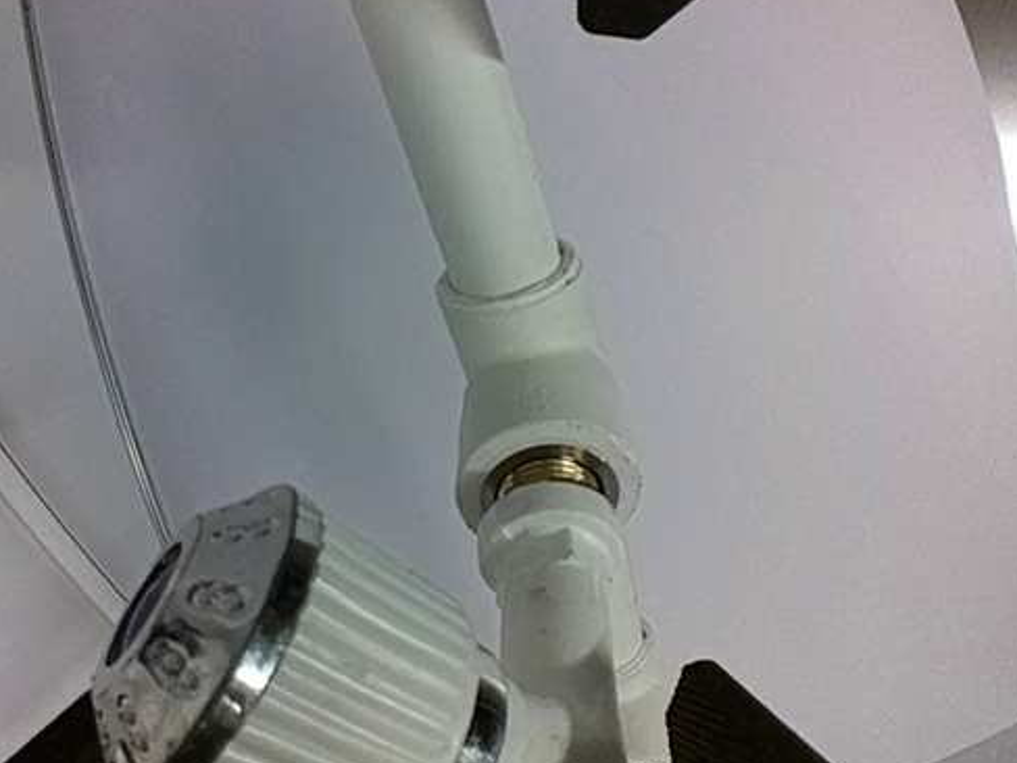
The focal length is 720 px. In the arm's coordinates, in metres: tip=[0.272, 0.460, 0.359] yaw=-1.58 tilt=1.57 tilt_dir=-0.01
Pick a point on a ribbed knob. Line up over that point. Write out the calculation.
Ribbed knob: at (315, 666)
Spot straight below the gripper: (430, 703)
Error right in the picture ≈ -0.037 m
Error up in the picture ≈ -0.020 m (as if seen from straight overhead; perspective puts the point's pixel above the landing spot)
Picture right, in the arm's axes = (cos(yaw), sin(yaw)) = (cos(-1.58), sin(-1.58)) = (-0.009, -1.000)
Picture up, in the arm's axes = (-sin(yaw), cos(yaw)) = (1.000, -0.009)
Move = error right × picture right + error up × picture up = -0.037 × (-0.009, -1.000) + (-0.020) × (1.000, -0.009) = (-0.020, 0.037) m
Target = tip + move = (0.272, 0.460) + (-0.020, 0.037) = (0.252, 0.497) m
Distance to move = √((-0.020)² + 0.037²) = 0.042 m
Lined up already (within 0.02 m)? 0.042 ≥ 0.02, so no
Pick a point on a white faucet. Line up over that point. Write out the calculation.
White faucet: at (559, 666)
Spot straight below the gripper: (430, 703)
Error right in the picture ≈ 0.005 m
Error up in the picture ≈ 0.005 m
Picture right, in the arm's axes = (cos(yaw), sin(yaw)) = (cos(-1.58), sin(-1.58)) = (-0.009, -1.000)
Picture up, in the arm's axes = (-sin(yaw), cos(yaw)) = (1.000, -0.009)
Move = error right × picture right + error up × picture up = 0.005 × (-0.009, -1.000) + 0.005 × (1.000, -0.009) = (0.005, -0.005) m
Target = tip + move = (0.272, 0.460) + (0.005, -0.005) = (0.277, 0.455) m
Distance to move = √(0.005² + (-0.005)²) = 0.007 m
Lined up already (within 0.02 m)? 0.007 < 0.02, so yes
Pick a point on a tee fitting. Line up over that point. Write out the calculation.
Tee fitting: at (538, 388)
Spot straight below the gripper: (430, 703)
Error right in the picture ≈ -0.007 m (as if seen from straight overhead; perspective puts the point's pixel right of the landing spot)
Error up in the picture ≈ 0.065 m
Picture right, in the arm's axes = (cos(yaw), sin(yaw)) = (cos(-1.58), sin(-1.58)) = (-0.009, -1.000)
Picture up, in the arm's axes = (-sin(yaw), cos(yaw)) = (1.000, -0.009)
Move = error right × picture right + error up × picture up = -0.007 × (-0.009, -1.000) + 0.065 × (1.000, -0.009) = (0.065, 0.006) m
Target = tip + move = (0.272, 0.460) + (0.065, 0.006) = (0.337, 0.466) m
Distance to move = √(0.065² + 0.006²) = 0.065 m
Lined up already (within 0.02 m)? 0.065 ≥ 0.02, so no
